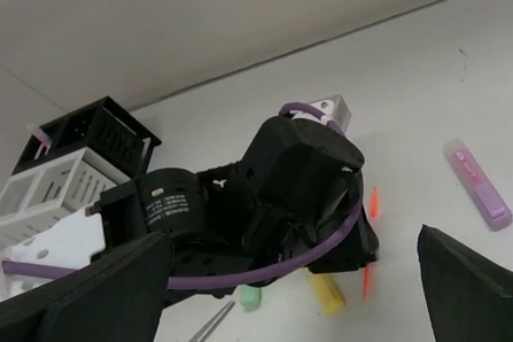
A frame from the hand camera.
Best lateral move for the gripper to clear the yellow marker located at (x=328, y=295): left.
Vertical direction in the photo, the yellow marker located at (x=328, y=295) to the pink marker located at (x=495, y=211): up.
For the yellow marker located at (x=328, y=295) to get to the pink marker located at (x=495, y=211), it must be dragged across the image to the right.
